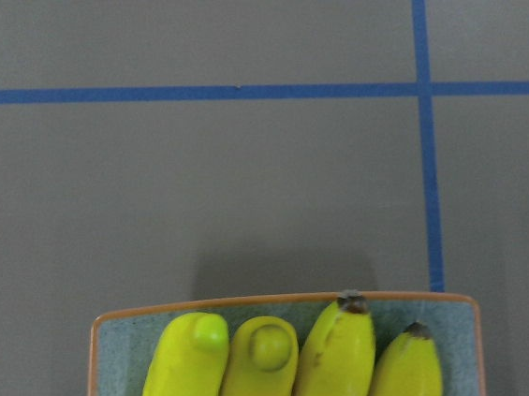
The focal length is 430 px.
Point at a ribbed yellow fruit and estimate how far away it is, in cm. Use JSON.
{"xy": [258, 379], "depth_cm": 21.3}
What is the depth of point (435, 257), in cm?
30.6
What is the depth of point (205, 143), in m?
0.305
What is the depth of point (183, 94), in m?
0.307
